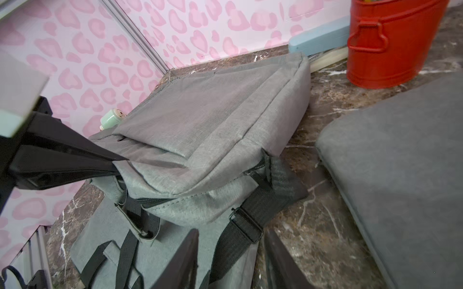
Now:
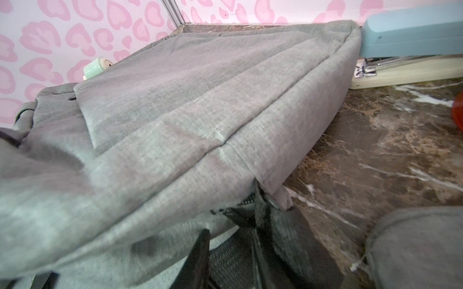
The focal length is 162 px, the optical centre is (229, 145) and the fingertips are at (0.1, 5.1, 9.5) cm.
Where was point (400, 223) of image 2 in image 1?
[325, 129]
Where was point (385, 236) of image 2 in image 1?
[320, 137]
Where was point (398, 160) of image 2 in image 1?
[327, 107]
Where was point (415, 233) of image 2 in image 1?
[331, 130]
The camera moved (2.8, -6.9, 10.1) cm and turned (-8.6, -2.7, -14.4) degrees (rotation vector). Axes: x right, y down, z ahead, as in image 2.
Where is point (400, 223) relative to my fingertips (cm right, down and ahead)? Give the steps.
Match in image 1: (325, 129)
Lens distortion: small
Corrected for the turn = (325, 129) rotated by (8.6, 2.7, 14.4) degrees = (341, 130)
Shift in y = 130 - 223 = -93 px
Pixels from centre = 130 - 145 = -15 px
Depth = (focal length * move down - pixels from centre * move ahead) / shift = (162 * (-6.9) - (-15) * 10.1) / (-93) = (-1117.8 - (-151.5)) / (-93) = -966.3 / (-93) = 10.4 cm
Right of the camera: about 11.0 cm
Down from the camera: about 4.7 cm
Offset = (right, down, depth) - fingertips = (11.0, 4.7, 10.4) - (0.1, 5.1, 9.5) = (10.9, -0.4, 0.9) cm
Would closing now pinch that exact spot? no
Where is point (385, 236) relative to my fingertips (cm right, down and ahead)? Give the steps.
Match in image 1: (320, 137)
Lens distortion: small
Corrected for the turn = (320, 137) rotated by (8.6, 2.7, 14.4) degrees = (333, 137)
Shift in y = 137 - 236 = -99 px
Pixels from centre = 137 - 145 = -8 px
Depth = (focal length * move down - pixels from centre * move ahead) / shift = (162 * (-6.9) - (-8) * 10.1) / (-99) = (-1117.8 - (-80.8)) / (-99) = -1037 / (-99) = 10.5 cm
Right of the camera: about 10.1 cm
Down from the camera: about 5.5 cm
Offset = (right, down, depth) - fingertips = (10.1, 5.5, 10.5) - (0.1, 5.1, 9.5) = (10.0, 0.4, 1.0) cm
Would closing now pinch that exact spot? no
